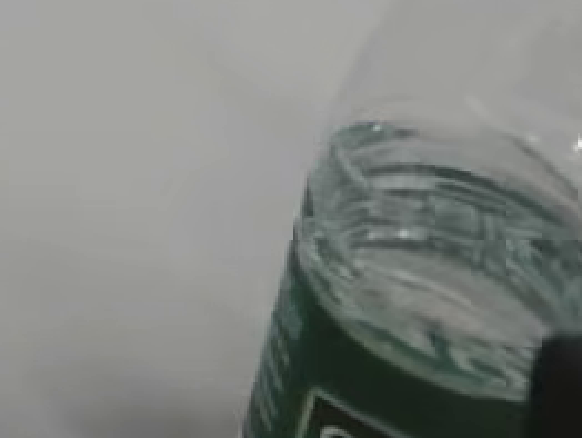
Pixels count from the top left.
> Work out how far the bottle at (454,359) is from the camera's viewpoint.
About 18.7 cm
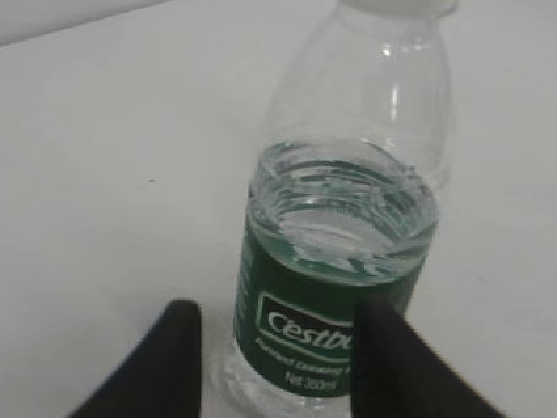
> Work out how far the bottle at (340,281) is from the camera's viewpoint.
About 19.1 cm
